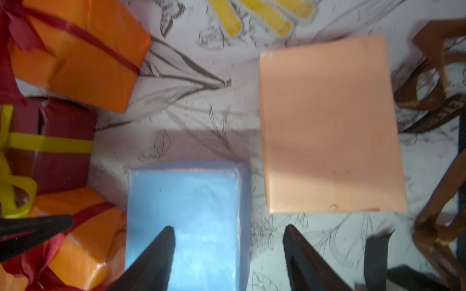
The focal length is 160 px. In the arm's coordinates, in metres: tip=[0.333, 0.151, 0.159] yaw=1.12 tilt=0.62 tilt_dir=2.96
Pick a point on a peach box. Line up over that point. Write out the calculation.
Peach box: pixel (330, 126)
Going straight down, the gripper lands at: (243, 206)
Gap right in the image ≈ 0.089 m
Gap up in the image ≈ 0.076 m
Image right, in the arm's axes = (cos(yaw), sin(yaw)) = (cos(1.12), sin(1.12)) = (0.436, 0.900)
Image up, in the arm's axes = (-sin(yaw), cos(yaw)) = (-0.900, 0.436)
Move = gap right × image right + gap up × image up = 0.089 × (0.436, 0.900) + 0.076 × (-0.900, 0.436) = (-0.030, 0.113) m
New position = tip + move = (0.333, 0.151) + (-0.030, 0.113) = (0.303, 0.264) m
Length of the move = √((-0.030)² + 0.113²) = 0.117 m
Lined up before moving (within 0.02 m)? 0.117 ≥ 0.02, so no
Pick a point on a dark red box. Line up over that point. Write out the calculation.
Dark red box: pixel (60, 161)
Going straight down, the gripper lands at: (243, 206)
Gap right in the image ≈ -0.273 m
Gap up in the image ≈ 0.040 m
Image right, in the arm's axes = (cos(yaw), sin(yaw)) = (cos(1.12), sin(1.12)) = (0.436, 0.900)
Image up, in the arm's axes = (-sin(yaw), cos(yaw)) = (-0.900, 0.436)
Move = gap right × image right + gap up × image up = -0.273 × (0.436, 0.900) + 0.040 × (-0.900, 0.436) = (-0.155, -0.228) m
New position = tip + move = (0.333, 0.151) + (-0.155, -0.228) = (0.178, -0.077) m
Length of the move = √((-0.155)² + (-0.228)²) = 0.276 m
Lined up before moving (within 0.02 m)? 0.276 ≥ 0.02, so no
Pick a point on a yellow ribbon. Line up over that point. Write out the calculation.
Yellow ribbon: pixel (50, 145)
Going straight down, the gripper lands at: (243, 206)
Gap right in the image ≈ -0.270 m
Gap up in the image ≈ 0.062 m
Image right, in the arm's axes = (cos(yaw), sin(yaw)) = (cos(1.12), sin(1.12)) = (0.436, 0.900)
Image up, in the arm's axes = (-sin(yaw), cos(yaw)) = (-0.900, 0.436)
Move = gap right × image right + gap up × image up = -0.270 × (0.436, 0.900) + 0.062 × (-0.900, 0.436) = (-0.174, -0.216) m
New position = tip + move = (0.333, 0.151) + (-0.174, -0.216) = (0.159, -0.065) m
Length of the move = √((-0.174)² + (-0.216)²) = 0.277 m
Lined up before moving (within 0.02 m)? 0.277 ≥ 0.02, so no
